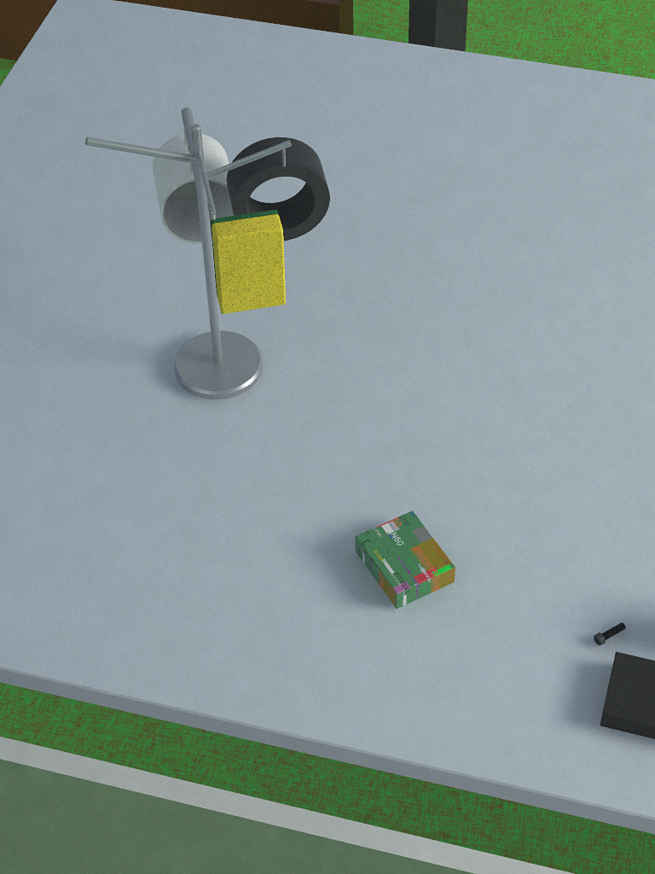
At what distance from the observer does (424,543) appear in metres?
1.737

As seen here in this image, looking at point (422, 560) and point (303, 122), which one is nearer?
point (422, 560)

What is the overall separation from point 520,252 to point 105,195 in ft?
1.820

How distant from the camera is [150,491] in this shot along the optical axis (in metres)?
1.827

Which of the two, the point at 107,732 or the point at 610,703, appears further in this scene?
the point at 107,732

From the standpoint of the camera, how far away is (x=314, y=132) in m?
2.247

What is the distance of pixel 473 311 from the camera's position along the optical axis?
2.009m

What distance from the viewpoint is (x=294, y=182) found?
7.144 ft

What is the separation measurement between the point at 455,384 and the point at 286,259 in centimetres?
30.1

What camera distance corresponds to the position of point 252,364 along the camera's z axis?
1.936m

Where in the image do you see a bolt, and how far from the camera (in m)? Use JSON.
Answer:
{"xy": [609, 633], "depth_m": 1.679}

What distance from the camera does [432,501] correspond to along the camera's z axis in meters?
1.811

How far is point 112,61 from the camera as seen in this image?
2364 mm

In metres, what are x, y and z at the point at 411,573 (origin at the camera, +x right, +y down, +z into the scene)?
(0.088, 0.143, 1.711)

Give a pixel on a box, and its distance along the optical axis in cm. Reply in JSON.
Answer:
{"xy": [404, 559], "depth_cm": 172.3}

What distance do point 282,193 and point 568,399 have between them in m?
0.509

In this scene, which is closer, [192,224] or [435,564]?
[435,564]

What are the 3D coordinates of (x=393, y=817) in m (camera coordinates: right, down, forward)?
(0.105, 0.606, 2.600)

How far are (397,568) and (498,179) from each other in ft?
2.237
